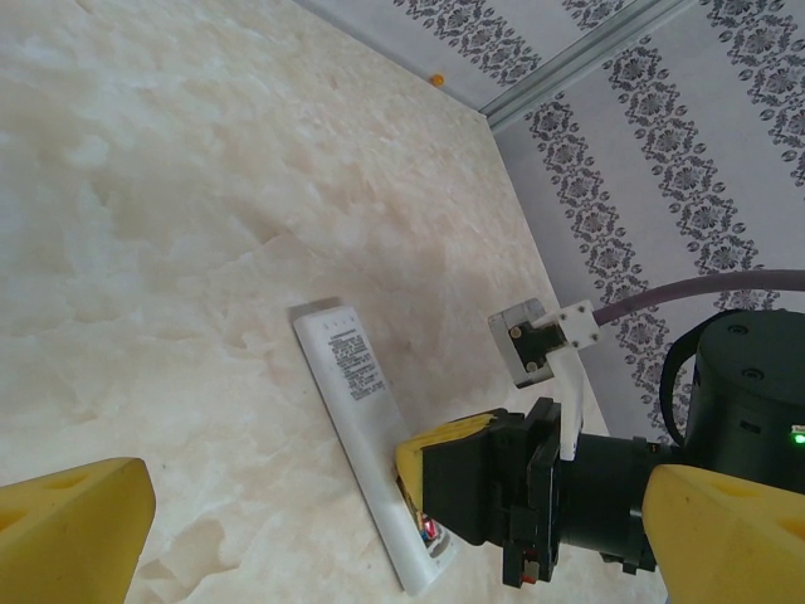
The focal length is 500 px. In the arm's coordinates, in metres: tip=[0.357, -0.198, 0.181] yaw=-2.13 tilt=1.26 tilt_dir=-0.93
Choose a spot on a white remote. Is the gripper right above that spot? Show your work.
White remote: at (359, 399)
Spot straight below the gripper: (66, 571)
Error right in the image: about 0.122 m
Error up in the image: about 0.107 m
Image right, in the arm's axes = (cos(yaw), sin(yaw)) = (cos(-2.13), sin(-2.13)) = (-0.531, -0.848)
Image up, in the arm's axes = (-sin(yaw), cos(yaw)) = (0.848, -0.531)
Move = error right * image right + error up * image up = 0.122 * (-0.531, -0.848) + 0.107 * (0.848, -0.531) = (0.026, -0.160) m
Target = tip + move = (0.357, -0.198) + (0.026, -0.160) = (0.383, -0.358) m
Length of the move = sqrt(0.026^2 + (-0.160)^2) = 0.162 m
Lined up (within 0.02 m)? 0.162 >= 0.02, so no
